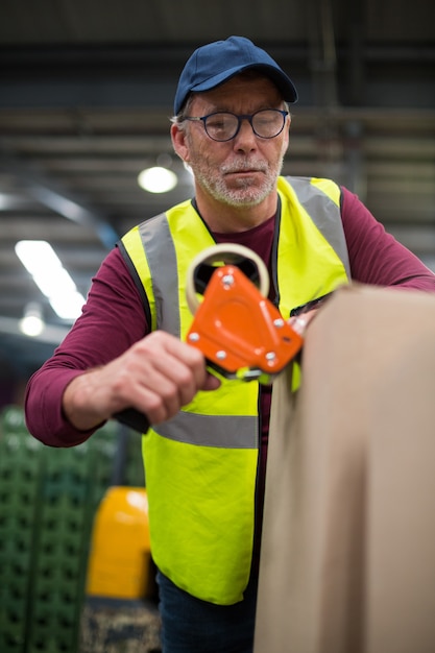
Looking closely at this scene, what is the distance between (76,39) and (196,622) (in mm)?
4006

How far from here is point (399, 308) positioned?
0.88m

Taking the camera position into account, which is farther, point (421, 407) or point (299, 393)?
point (299, 393)

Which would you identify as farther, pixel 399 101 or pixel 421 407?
pixel 399 101

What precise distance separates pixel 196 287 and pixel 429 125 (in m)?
4.53

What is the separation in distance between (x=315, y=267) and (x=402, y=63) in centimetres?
370

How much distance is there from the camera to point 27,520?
16.5ft

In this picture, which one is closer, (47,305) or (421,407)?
(421,407)

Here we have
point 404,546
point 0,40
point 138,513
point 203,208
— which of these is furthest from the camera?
point 0,40

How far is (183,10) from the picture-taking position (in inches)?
168

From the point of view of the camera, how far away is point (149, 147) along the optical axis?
6039mm

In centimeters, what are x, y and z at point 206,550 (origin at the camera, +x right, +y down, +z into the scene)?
(-2, 45, 145)

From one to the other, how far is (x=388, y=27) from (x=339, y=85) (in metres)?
0.52

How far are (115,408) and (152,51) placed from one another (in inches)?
158

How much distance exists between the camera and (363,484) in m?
0.87

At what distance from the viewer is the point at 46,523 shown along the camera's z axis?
5.00 metres

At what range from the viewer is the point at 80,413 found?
3.58 ft

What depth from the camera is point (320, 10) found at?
13.4ft

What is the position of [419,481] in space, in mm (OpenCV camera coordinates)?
(240, 184, 852)

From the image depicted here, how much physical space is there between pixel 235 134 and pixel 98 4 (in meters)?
3.23

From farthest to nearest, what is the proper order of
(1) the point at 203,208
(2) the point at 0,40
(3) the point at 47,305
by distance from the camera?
1. (3) the point at 47,305
2. (2) the point at 0,40
3. (1) the point at 203,208

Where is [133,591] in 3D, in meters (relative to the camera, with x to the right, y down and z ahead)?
(-0.40, 1.24, 3.36)

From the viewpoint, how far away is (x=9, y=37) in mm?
4590
